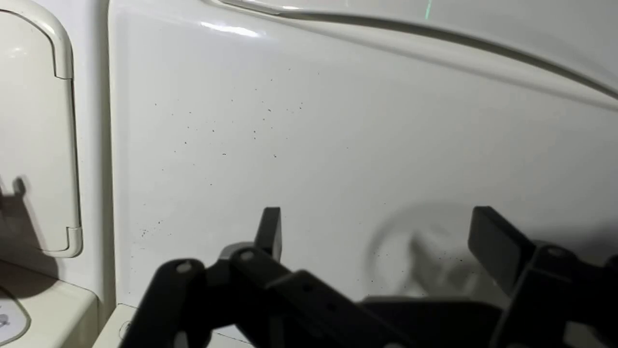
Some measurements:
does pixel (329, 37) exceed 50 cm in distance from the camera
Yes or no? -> No
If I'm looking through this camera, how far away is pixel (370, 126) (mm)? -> 350 mm.
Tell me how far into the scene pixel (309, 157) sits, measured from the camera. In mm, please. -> That's 376 mm.
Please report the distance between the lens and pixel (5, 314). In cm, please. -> Looks like 46.8 cm.
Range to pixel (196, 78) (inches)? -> 14.2 in or so.
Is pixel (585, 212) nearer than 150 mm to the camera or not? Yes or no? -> No
